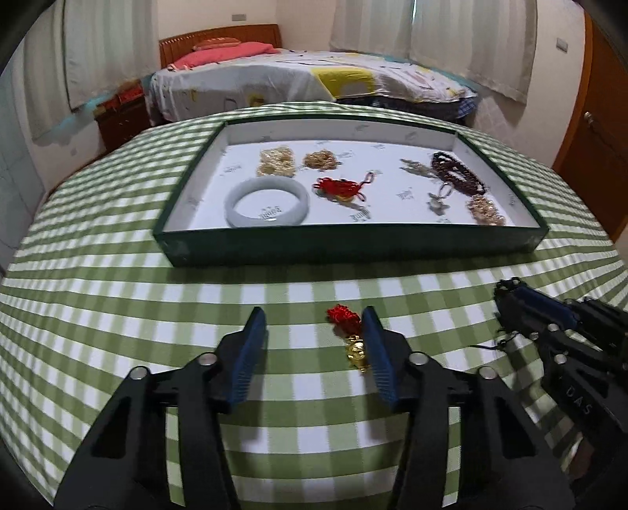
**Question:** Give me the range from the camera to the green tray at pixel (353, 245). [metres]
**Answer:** Approximately 0.144 m

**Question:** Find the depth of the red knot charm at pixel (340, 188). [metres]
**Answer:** Approximately 0.193 m

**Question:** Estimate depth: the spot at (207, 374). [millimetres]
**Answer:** Approximately 68 mm

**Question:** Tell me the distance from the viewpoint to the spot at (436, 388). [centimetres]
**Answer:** Approximately 6.1 cm

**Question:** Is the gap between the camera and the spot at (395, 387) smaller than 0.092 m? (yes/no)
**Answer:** Yes

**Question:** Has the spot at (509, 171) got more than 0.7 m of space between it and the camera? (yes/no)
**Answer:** No

